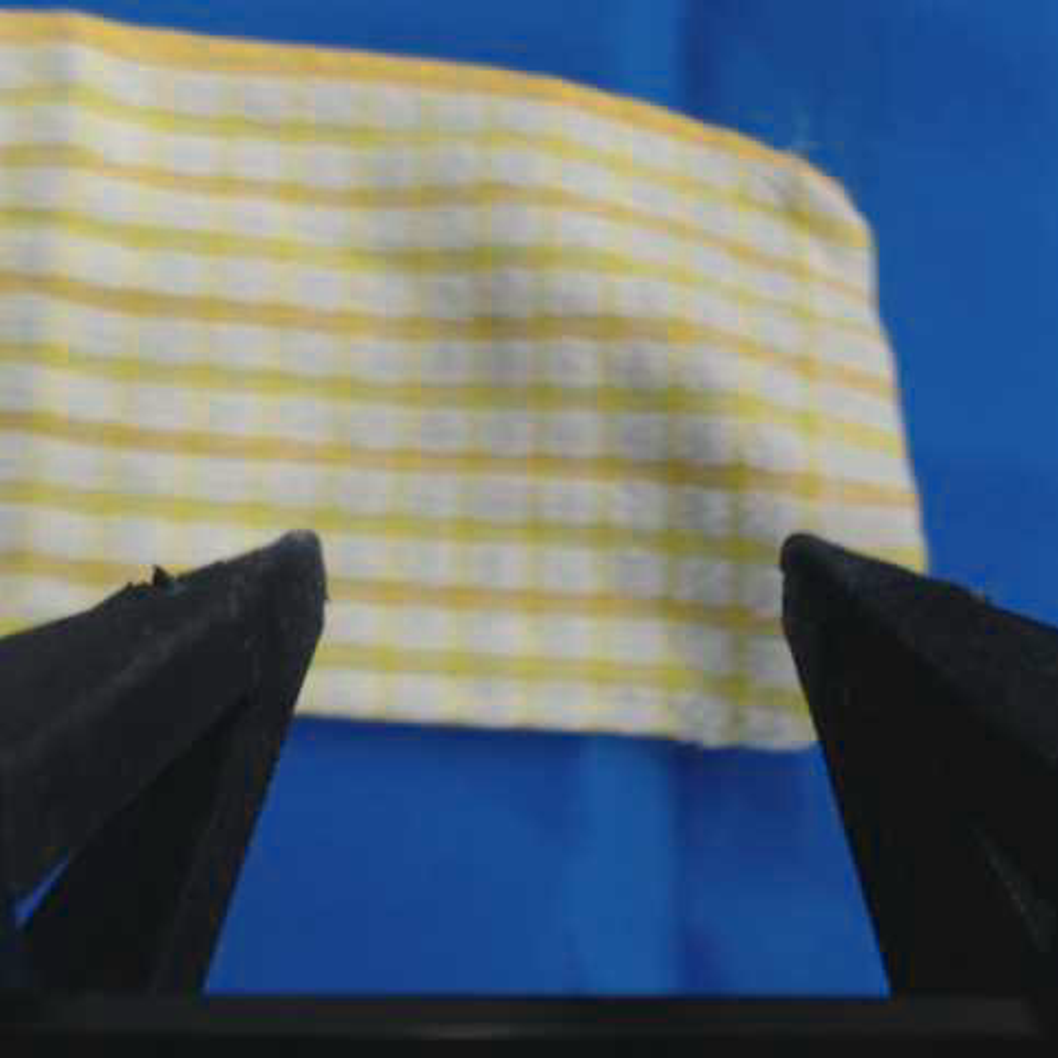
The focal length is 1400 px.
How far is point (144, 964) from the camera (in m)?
0.123
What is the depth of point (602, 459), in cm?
26.5
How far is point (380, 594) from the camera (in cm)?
25.5
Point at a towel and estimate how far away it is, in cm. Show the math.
Location: (525, 336)
Edges: (355, 717), (408, 61)
Apparent size = sqrt((408 - 355)**2 + (717 - 61)**2) = 658 px
Real size ~ 12.7 cm
Distance = focal length * real size / apparent size = 1400 * 12.7 / 658 = 27.0 cm
